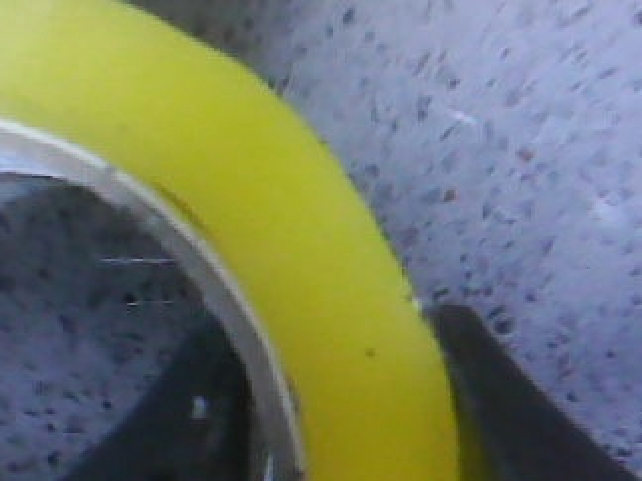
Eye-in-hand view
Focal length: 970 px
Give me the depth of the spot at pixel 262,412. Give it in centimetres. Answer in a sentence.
Along the camera's viewing axis, the spot at pixel 262,412 is 9.6 cm out.
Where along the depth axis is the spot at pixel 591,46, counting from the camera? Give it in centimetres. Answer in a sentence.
The spot at pixel 591,46 lies at roughly 15.5 cm from the camera.
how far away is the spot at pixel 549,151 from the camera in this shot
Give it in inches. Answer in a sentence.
The spot at pixel 549,151 appears at a camera distance of 6.1 in.
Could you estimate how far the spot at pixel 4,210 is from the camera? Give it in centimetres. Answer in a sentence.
The spot at pixel 4,210 lies at roughly 14.7 cm from the camera.
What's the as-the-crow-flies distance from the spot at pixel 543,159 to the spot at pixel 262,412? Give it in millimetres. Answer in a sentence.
The straight-line distance between the spot at pixel 543,159 and the spot at pixel 262,412 is 78 mm.
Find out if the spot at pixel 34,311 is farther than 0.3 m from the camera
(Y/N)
N
